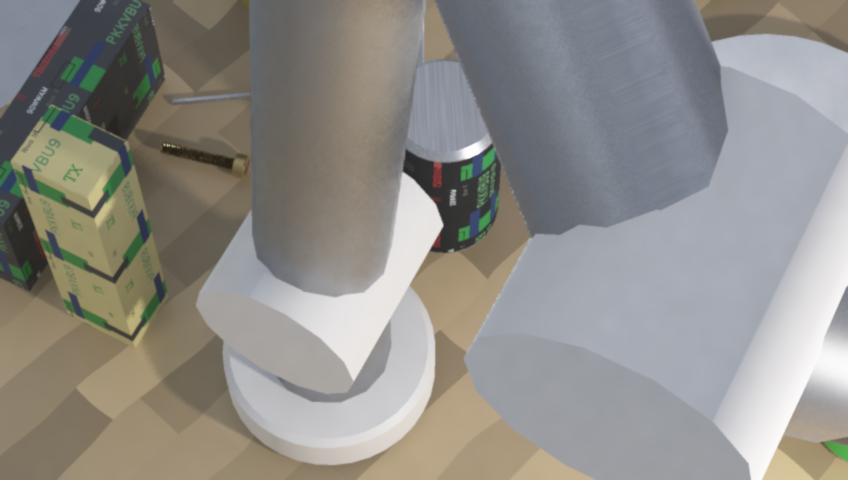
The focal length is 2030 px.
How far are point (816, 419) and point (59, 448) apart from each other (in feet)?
2.09

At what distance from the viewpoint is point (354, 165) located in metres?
0.88

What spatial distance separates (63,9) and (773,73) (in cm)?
121.6

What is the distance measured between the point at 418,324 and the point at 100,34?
9.93 inches

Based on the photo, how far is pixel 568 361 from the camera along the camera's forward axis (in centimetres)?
56.1

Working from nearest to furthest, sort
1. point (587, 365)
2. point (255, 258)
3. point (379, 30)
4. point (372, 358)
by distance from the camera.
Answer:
1. point (587, 365)
2. point (379, 30)
3. point (255, 258)
4. point (372, 358)

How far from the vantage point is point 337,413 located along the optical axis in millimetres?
1132

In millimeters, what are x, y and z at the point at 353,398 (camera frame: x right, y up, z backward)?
(-40, -89, -1136)

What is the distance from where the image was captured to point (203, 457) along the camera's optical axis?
3.798 feet

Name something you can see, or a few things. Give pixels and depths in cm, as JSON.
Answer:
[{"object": "can", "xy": [452, 155], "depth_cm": 110.9}, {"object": "box", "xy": [92, 224], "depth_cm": 104.6}]

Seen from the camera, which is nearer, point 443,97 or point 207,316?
point 207,316

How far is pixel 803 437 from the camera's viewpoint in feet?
2.08

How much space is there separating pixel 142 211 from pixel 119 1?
160 millimetres

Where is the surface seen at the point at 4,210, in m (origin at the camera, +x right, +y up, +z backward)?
(-0.234, 0.016, -1.131)

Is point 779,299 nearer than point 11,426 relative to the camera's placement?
Yes

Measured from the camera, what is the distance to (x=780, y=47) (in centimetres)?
126.5

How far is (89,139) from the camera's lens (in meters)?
1.03

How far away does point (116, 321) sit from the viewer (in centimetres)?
116.2
